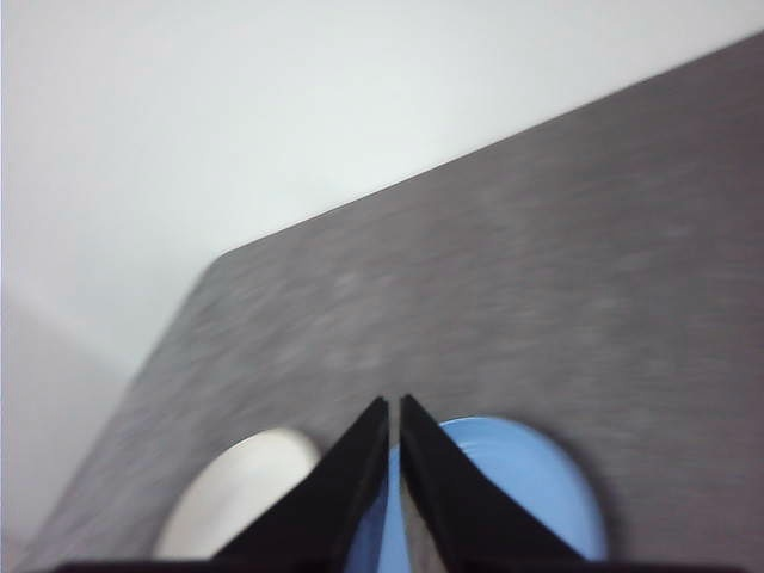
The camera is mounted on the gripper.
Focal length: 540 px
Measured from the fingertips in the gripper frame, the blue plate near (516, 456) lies 3.5 inches right, 7.3 inches down and 8.5 inches forward.
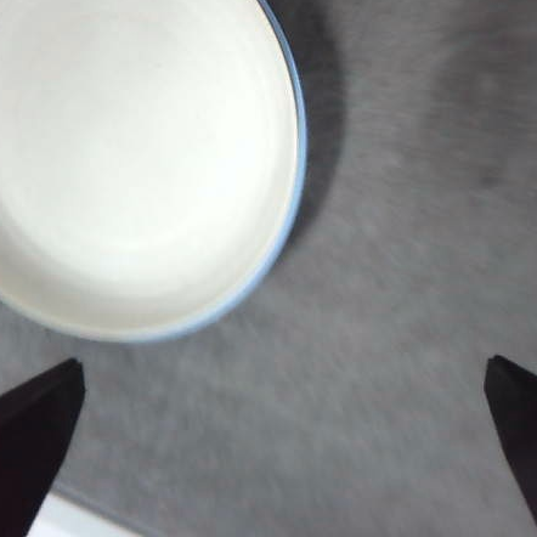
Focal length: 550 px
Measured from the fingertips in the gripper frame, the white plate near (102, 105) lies 3.5 inches left, 1.5 inches up and 6.8 inches forward.
